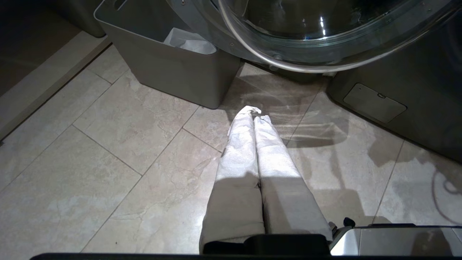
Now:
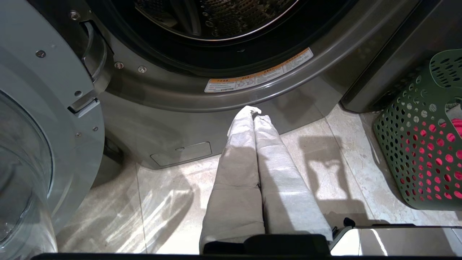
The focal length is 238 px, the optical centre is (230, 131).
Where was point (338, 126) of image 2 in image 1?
hidden
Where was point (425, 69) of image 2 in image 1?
out of view
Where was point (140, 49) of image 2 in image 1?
out of view
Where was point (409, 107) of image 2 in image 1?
out of view
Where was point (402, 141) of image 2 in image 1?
out of view
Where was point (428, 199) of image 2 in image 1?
out of view
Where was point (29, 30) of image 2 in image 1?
out of view
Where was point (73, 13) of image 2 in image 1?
out of view
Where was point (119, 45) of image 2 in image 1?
out of view
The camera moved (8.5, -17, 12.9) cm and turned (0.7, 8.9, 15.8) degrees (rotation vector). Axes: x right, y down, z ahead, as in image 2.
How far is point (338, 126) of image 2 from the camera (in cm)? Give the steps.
Same point in image 1: hidden, so can't triangulate
Depth by eye ≈ 84.6 cm
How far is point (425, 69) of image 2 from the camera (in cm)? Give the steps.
Same point in image 1: out of view, so can't triangulate
Depth by eye ≈ 56.8 cm
